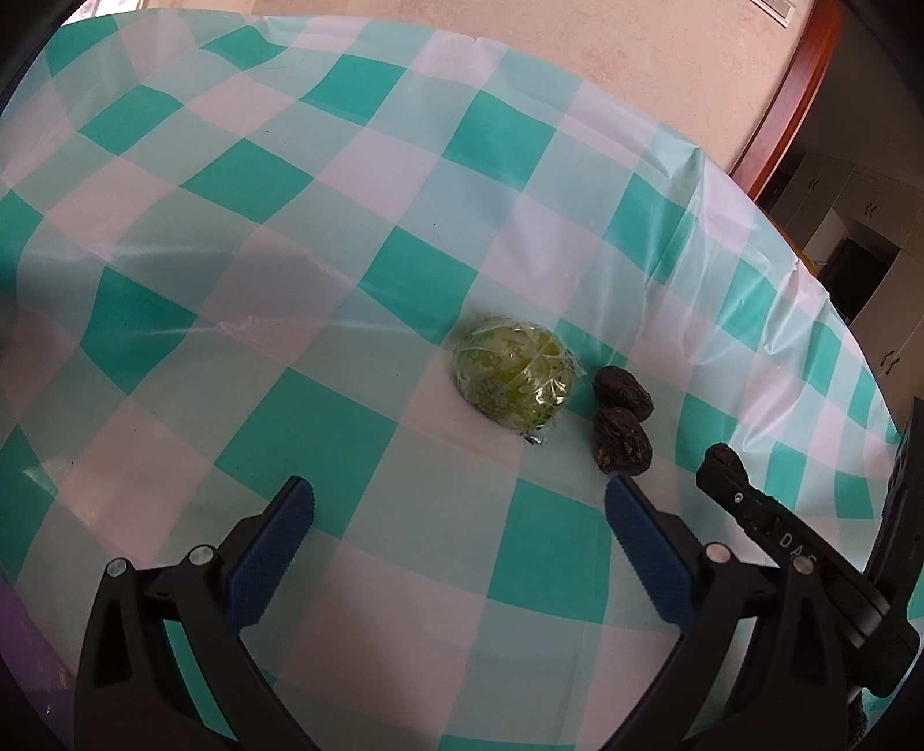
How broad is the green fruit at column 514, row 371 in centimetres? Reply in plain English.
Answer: The breadth of the green fruit at column 514, row 371 is about 5.7 centimetres.
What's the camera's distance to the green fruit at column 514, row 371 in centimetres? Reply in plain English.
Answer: Along the camera's viewing axis, the green fruit at column 514, row 371 is 16.0 centimetres out.
